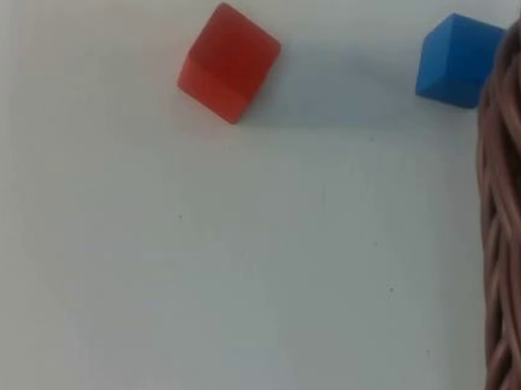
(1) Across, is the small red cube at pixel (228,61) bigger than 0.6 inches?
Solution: yes
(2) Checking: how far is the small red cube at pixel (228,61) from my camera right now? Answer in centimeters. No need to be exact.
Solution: 29 centimeters
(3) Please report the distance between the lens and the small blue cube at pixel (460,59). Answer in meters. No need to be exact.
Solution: 0.33 meters
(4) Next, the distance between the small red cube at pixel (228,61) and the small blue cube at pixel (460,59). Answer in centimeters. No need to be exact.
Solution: 10 centimeters
